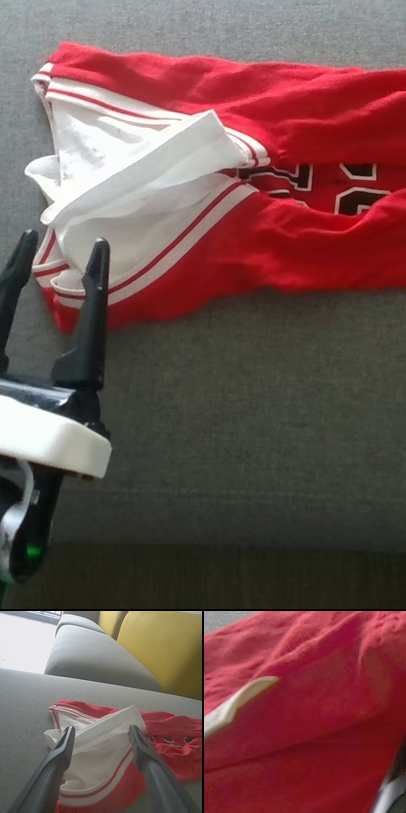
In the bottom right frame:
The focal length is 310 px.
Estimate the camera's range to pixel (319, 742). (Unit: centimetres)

11.2

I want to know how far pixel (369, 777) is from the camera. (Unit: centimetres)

9.8

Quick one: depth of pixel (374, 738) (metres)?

0.099

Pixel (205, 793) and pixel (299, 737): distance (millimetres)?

45

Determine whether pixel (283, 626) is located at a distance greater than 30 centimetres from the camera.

No.

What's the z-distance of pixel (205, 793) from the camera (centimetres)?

13.4

